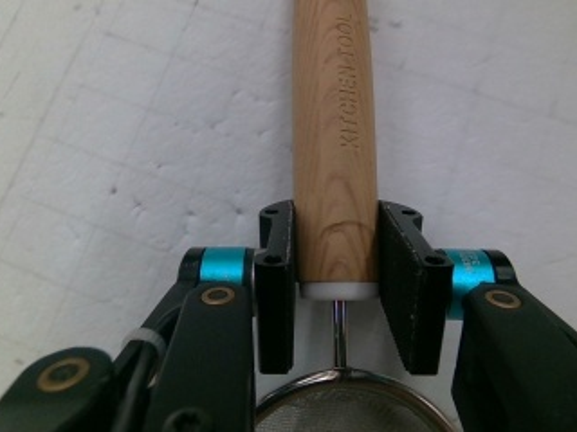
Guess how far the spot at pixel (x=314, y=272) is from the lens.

The camera is 8.4 cm from the spot at pixel (x=314, y=272).

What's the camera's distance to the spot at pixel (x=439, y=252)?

Depth: 7.6 cm.

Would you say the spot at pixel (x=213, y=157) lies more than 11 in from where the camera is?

no

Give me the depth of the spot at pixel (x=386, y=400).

The camera is 8.9 cm from the spot at pixel (x=386, y=400).

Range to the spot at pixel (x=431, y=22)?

I'd estimate 12.5 cm.

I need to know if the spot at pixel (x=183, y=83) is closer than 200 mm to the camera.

yes

